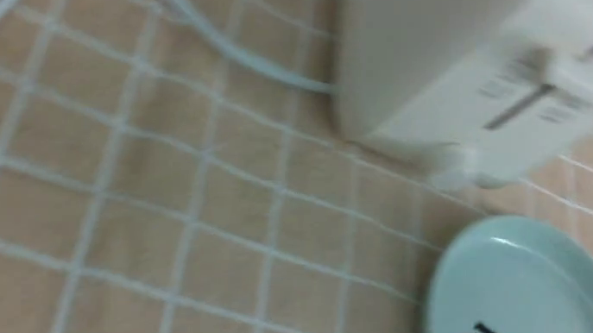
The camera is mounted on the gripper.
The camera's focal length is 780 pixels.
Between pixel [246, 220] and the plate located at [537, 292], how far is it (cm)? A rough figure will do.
Around 21 cm.

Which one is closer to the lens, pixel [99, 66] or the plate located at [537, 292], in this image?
The closer one is pixel [99, 66].

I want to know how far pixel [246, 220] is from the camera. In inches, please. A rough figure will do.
The depth is 16 in.

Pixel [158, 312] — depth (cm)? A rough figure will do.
Estimated at 35 cm.

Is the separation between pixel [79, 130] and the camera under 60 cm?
Yes

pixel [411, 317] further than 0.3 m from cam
Yes

